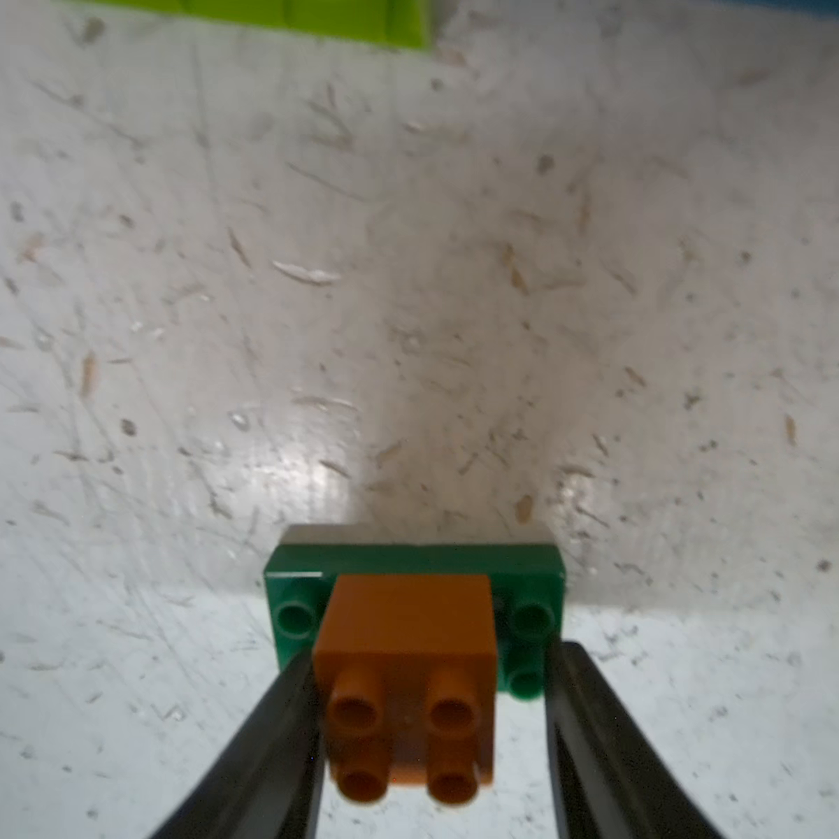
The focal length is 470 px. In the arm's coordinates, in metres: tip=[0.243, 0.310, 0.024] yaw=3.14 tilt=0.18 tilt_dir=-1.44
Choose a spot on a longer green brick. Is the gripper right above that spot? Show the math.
Longer green brick: pixel (413, 563)
Spot straight below the gripper: (432, 678)
Error right in the picture ≈ -0.005 m
Error up in the picture ≈ 0.017 m
Picture right, in the arm's axes = (cos(yaw), sin(yaw)) = (cos(3.14), sin(3.14)) = (-1.000, 0.002)
Picture up, in the arm's axes = (-sin(yaw), cos(yaw)) = (-0.002, -1.000)
Move = error right × picture right + error up × picture up = -0.005 × (-1.000, 0.002) + 0.017 × (-0.002, -1.000) = (0.005, -0.017) m
Goal = tip + move = (0.243, 0.310) + (0.005, -0.017) = (0.248, 0.293) m
Distance to move = √(0.005² + (-0.017)²) = 0.018 m
Lined up (within 0.02 m)? 0.018 < 0.02, so yes
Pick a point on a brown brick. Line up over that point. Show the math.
Brown brick: pixel (405, 631)
Spot straight below the gripper: (432, 678)
Error right in the picture ≈ -0.005 m
Error up in the picture ≈ 0.017 m
Picture right, in the arm's axes = (cos(yaw), sin(yaw)) = (cos(3.14), sin(3.14)) = (-1.000, 0.002)
Picture up, in the arm's axes = (-sin(yaw), cos(yaw)) = (-0.002, -1.000)
Move = error right × picture right + error up × picture up = -0.005 × (-1.000, 0.002) + 0.017 × (-0.002, -1.000) = (0.005, -0.017) m
Goal = tip + move = (0.243, 0.310) + (0.005, -0.017) = (0.248, 0.293) m
Distance to move = √(0.005² + (-0.017)²) = 0.018 m
Lined up to begin with (within 0.02 m)? 0.018 < 0.02, so yes
